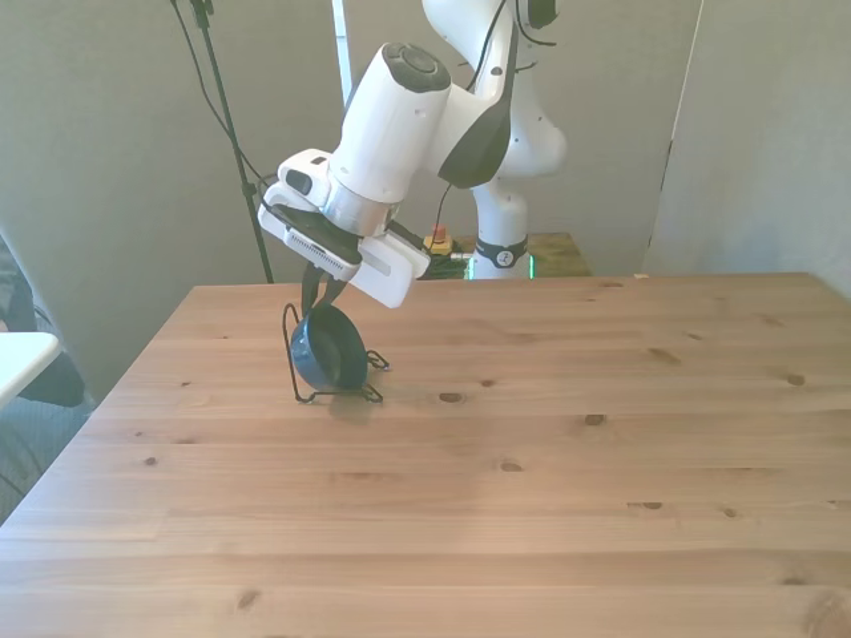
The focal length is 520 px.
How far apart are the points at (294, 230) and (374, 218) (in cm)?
11.4
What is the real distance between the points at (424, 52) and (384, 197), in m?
0.14
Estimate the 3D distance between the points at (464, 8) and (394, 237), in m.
0.31
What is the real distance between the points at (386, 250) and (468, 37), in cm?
30.9
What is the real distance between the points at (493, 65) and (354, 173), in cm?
24.4
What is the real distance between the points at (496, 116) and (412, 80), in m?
0.14
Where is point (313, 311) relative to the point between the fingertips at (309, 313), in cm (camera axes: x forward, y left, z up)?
-1.9, -0.9, 0.1
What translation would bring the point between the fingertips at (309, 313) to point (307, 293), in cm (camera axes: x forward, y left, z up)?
-3.3, -0.6, 2.5
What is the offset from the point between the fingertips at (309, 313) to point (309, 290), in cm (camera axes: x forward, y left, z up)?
-3.6, -0.8, 2.8
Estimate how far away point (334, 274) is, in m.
0.62
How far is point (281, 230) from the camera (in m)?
0.61
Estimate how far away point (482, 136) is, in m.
0.55
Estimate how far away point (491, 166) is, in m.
0.57
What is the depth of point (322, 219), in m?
0.57
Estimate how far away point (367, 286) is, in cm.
60.8
